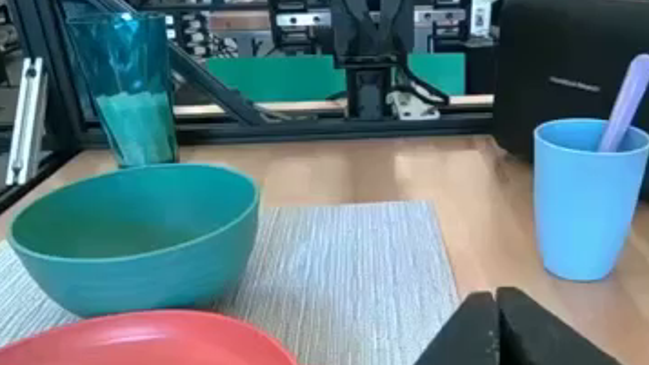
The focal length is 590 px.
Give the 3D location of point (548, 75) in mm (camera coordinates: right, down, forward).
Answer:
(221, -107, 562)

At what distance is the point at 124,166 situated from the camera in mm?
683

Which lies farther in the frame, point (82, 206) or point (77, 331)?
point (82, 206)

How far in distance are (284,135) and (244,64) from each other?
51.31 inches

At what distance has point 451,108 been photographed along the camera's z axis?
77.8 centimetres

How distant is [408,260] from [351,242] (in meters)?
0.058

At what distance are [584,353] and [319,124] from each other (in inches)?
27.11

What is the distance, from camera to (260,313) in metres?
0.405

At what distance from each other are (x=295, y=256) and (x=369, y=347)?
13.5 centimetres

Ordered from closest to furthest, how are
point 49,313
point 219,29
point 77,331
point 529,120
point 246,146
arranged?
point 77,331, point 49,313, point 529,120, point 246,146, point 219,29

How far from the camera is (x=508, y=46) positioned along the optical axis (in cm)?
60.1

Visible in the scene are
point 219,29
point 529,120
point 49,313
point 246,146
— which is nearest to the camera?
point 49,313

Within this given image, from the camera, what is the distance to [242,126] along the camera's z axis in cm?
76.7

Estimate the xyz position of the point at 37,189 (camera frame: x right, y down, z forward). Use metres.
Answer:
(-0.295, 0.010, 0.675)

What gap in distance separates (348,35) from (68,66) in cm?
38.5

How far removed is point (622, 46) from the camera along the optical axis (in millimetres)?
485

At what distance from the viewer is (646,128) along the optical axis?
481 mm

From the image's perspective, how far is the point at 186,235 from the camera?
0.477 m

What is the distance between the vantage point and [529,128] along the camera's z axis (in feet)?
1.960

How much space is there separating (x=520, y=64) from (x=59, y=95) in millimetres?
543

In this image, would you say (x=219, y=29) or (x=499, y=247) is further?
(x=219, y=29)

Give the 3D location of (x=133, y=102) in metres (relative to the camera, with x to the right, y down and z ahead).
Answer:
(-0.191, -0.080, 0.652)

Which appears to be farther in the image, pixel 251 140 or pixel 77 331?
pixel 251 140
